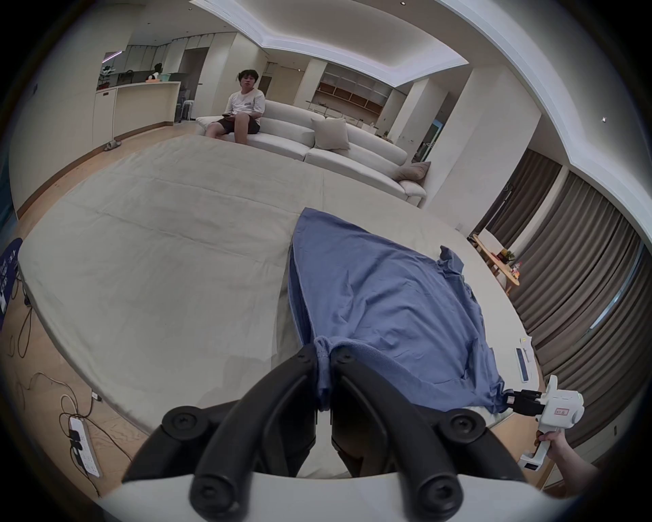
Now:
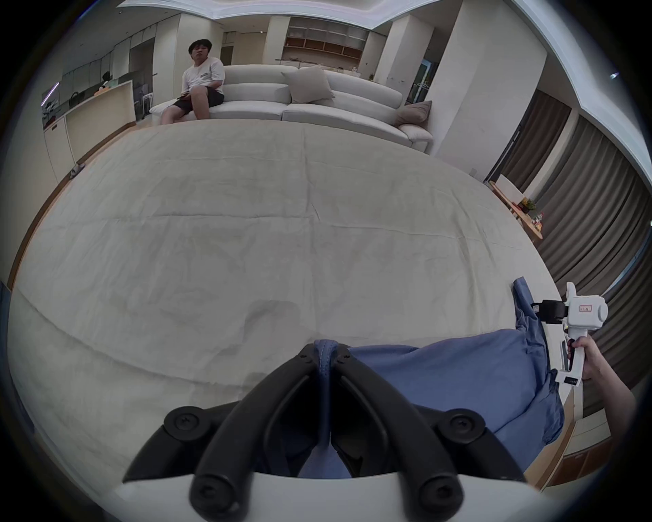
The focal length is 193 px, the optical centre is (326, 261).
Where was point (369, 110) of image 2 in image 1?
[377, 165]
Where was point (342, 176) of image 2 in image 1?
[342, 205]
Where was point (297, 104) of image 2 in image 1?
[319, 149]
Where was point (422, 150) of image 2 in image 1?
[415, 204]
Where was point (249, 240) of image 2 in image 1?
[291, 220]
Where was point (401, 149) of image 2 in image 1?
[390, 198]
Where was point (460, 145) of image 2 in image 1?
[449, 202]
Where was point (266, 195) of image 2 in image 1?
[299, 204]
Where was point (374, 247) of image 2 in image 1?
[352, 239]
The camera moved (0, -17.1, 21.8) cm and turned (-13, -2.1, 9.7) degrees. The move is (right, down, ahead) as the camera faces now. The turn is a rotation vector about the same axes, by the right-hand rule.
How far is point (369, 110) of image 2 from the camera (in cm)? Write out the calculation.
In image 1: (377, 165)
Lens distortion: too large to triangulate
Depth ≈ 159.3 cm
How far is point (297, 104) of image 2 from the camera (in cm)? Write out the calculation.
In image 1: (319, 149)
Lens distortion: too large to triangulate
Depth ≈ 140.6 cm
